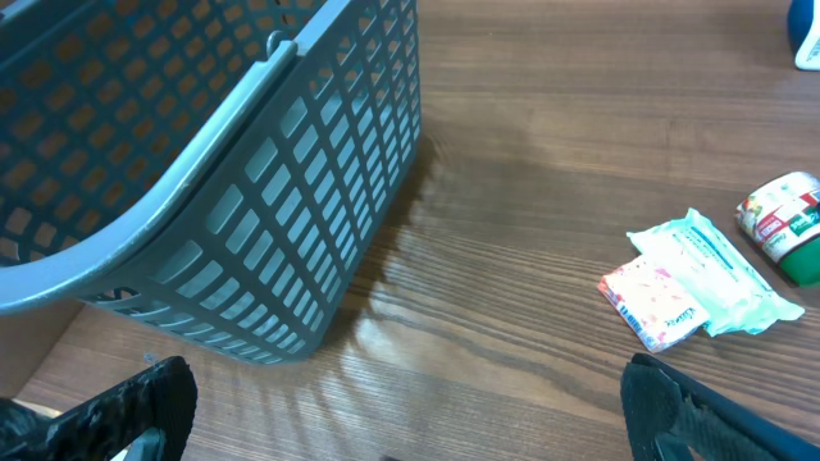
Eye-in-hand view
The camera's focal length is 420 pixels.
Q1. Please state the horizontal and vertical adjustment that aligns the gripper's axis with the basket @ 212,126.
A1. left 8.9 centimetres; up 3.3 centimetres

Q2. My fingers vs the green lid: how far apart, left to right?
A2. right 32.9 centimetres

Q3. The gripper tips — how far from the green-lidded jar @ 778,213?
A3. approx. 42.0 centimetres

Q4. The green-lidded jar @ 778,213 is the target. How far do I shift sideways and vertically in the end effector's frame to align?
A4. right 32.1 centimetres; down 7.1 centimetres

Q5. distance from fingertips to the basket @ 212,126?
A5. approx. 15.0 centimetres

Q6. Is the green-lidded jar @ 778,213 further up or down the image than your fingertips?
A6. up

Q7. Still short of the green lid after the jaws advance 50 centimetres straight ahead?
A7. no

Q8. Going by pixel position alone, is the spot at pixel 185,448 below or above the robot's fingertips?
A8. below

